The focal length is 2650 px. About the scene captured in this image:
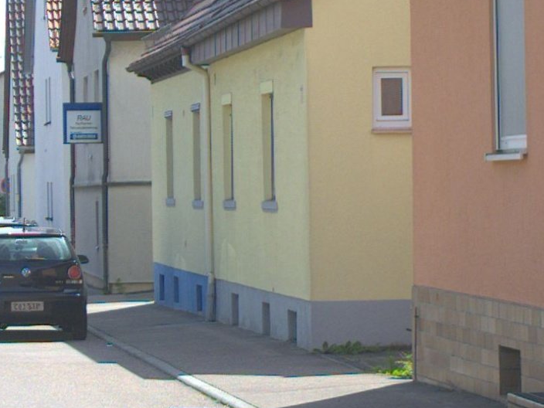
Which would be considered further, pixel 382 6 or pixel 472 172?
pixel 382 6

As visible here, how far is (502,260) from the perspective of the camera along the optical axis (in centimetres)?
2008

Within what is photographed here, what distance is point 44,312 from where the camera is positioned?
33722mm

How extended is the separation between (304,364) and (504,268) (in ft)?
21.4

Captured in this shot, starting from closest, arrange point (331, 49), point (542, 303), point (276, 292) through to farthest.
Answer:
point (542, 303) < point (331, 49) < point (276, 292)

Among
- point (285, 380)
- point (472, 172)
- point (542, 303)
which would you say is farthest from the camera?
point (285, 380)

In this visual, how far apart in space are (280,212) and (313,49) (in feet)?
10.8

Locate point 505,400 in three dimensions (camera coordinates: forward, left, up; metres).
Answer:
(19.89, -1.74, -1.46)

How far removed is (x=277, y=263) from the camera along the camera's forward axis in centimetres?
3213

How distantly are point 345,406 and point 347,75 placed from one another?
8.25m

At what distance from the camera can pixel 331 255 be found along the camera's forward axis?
28.2 meters

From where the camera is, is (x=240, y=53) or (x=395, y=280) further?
(x=240, y=53)

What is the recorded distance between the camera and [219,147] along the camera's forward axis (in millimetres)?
38082

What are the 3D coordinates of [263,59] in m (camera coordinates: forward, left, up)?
(33.02, 0.11, 1.78)

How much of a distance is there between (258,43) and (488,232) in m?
11.5

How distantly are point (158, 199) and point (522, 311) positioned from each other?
3193cm

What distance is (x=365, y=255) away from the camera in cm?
2817

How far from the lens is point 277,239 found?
1272 inches

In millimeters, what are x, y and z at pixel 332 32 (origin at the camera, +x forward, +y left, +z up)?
(28101, -638, 1798)

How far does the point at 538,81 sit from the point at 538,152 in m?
0.51

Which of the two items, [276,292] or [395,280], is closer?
[395,280]

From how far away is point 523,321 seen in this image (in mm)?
19493

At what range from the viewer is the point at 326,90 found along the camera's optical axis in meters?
28.3
